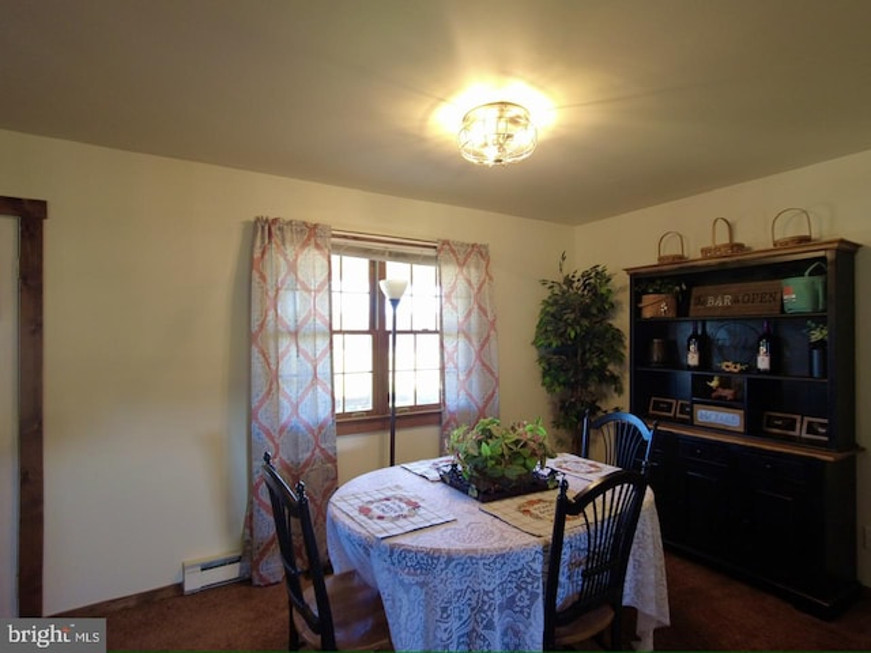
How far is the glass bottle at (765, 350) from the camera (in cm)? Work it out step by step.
Edge pixels: (767, 321), (763, 373)
True size ~ 30.7 cm
Size in pixels = sqrt((767 - 763)**2 + (373 - 321)**2) = 52 px
Focal length ~ 470 px
Depth = focal length * true size / size in pixels = 470 * 30.7 / 52 = 277.5 cm
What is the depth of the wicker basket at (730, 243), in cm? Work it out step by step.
Edge pixels: (701, 249), (747, 248)
True size ~ 29.6 cm
Size in pixels = sqrt((747 - 701)**2 + (249 - 248)**2) = 46 px
Depth = focal length * true size / size in pixels = 470 * 29.6 / 46 = 302.4 cm
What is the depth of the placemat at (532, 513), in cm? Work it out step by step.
Edge pixels: (480, 506), (583, 524)
True size ~ 39.7 cm
Size in pixels = sqrt((583 - 480)**2 + (524 - 506)**2) = 105 px
Depth = focal length * true size / size in pixels = 470 * 39.7 / 105 = 177.7 cm
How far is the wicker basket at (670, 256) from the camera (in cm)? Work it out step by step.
Edge pixels: (671, 230), (671, 263)
True size ~ 23.1 cm
Size in pixels = 263 - 230 = 33 px
Depth = focal length * true size / size in pixels = 470 * 23.1 / 33 = 329.0 cm
